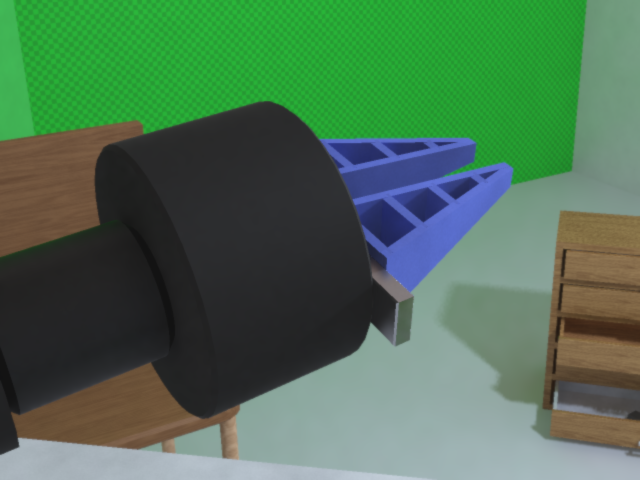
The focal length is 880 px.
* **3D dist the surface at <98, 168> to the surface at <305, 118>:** 2.96m
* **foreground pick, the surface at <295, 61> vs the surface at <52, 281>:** the surface at <52, 281>
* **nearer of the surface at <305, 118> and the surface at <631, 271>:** the surface at <631, 271>
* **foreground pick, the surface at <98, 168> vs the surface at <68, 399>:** the surface at <98, 168>
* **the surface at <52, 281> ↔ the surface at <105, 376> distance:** 0.03m
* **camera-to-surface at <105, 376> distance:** 0.24m
